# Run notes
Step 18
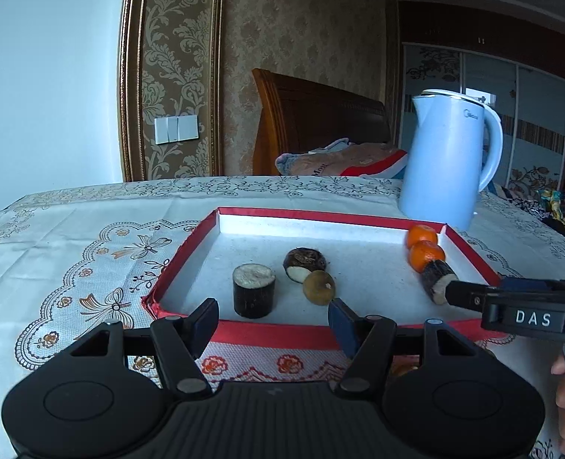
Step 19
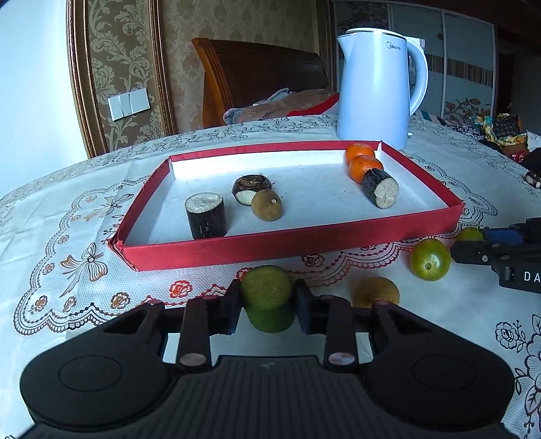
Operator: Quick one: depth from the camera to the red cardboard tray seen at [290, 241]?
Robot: 0.188 meters, roughly.
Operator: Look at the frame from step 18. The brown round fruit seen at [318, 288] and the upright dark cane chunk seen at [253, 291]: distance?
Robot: Looks like 0.057 meters.
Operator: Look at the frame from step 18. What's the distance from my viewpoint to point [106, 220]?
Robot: It's about 0.381 meters away.
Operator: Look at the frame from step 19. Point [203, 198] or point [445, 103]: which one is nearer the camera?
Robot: I'd say point [203, 198].
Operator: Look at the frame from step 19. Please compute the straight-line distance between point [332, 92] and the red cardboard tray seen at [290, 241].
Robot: Around 2.010 meters.
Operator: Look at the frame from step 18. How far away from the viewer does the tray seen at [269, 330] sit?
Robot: Close to 0.176 meters.
